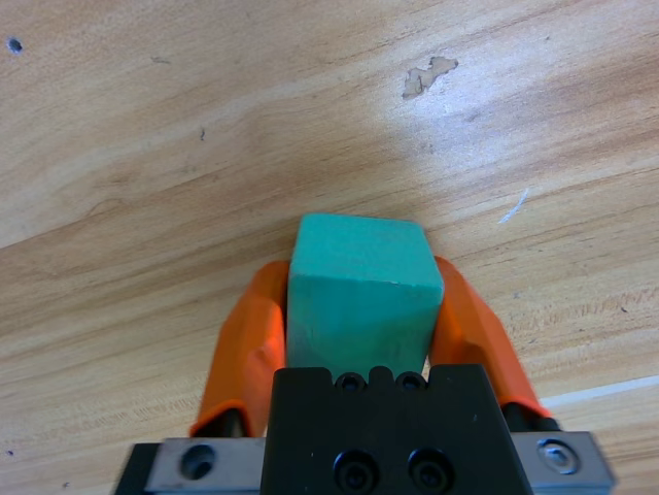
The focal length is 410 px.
How much distance lies between the green cube seen at (357, 290) and point (291, 414), point to point?
[A] 4.4 centimetres [B] 8.8 centimetres [C] 6.2 centimetres [D] 12.5 centimetres
=> A
Is the green cube seen at (357, 290) less than 4.5 centimetres away from where the picture was taken?
[A] No [B] Yes
=> A
Which of point (394, 15) or point (291, 414) is the shorter distance from the camera?
[A] point (394, 15) [B] point (291, 414)
=> B
Tell me the distance between point (98, 454) and point (341, 44).
[A] 22.7 centimetres [B] 43.7 centimetres
=> A
Which is nearer in depth, point (98, 454) or point (443, 272)?
[A] point (98, 454) [B] point (443, 272)
=> B
Give the depth of point (222, 68) relative to the camera.
[A] 11.9 centimetres [B] 5.6 centimetres
=> A
How far is point (341, 44) from where the picture was taken?
[A] 18.3 centimetres [B] 29.0 centimetres [C] 11.5 centimetres
=> C
How much distance separates the camera from point (309, 101)?
[A] 21.0 centimetres [B] 12.3 centimetres
=> B
